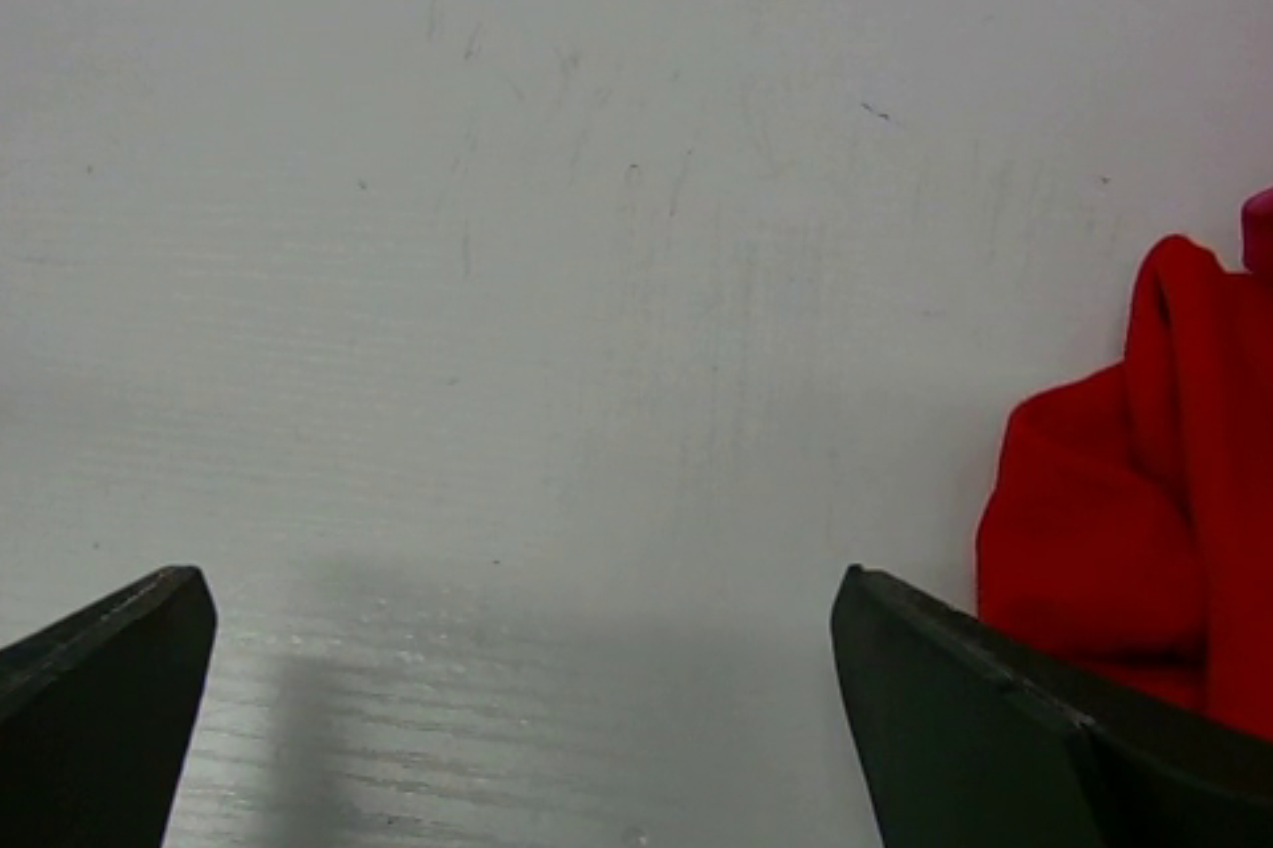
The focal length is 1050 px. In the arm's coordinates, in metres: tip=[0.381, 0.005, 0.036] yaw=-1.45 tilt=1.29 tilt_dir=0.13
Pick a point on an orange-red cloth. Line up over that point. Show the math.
Orange-red cloth: pixel (1173, 543)
Going straight down, the gripper lands at: (518, 650)
Offset right in the picture: about 0.101 m
Offset up in the picture: about 0.010 m
Picture right, in the arm's axes = (cos(yaw), sin(yaw)) = (cos(-1.45), sin(-1.45)) = (0.121, -0.993)
Picture up, in the arm's axes = (-sin(yaw), cos(yaw)) = (0.993, 0.121)
Move = offset right * picture right + offset up * picture up = 0.101 * (0.121, -0.993) + 0.010 * (0.993, 0.121) = (0.022, -0.099) m
Target = tip + move = (0.381, 0.005) + (0.022, -0.099) = (0.403, -0.094) m
Distance to move = sqrt(0.022^2 + (-0.099)^2) = 0.101 m
Lined up before the move (within 0.02 m)? 0.101 >= 0.02, so no
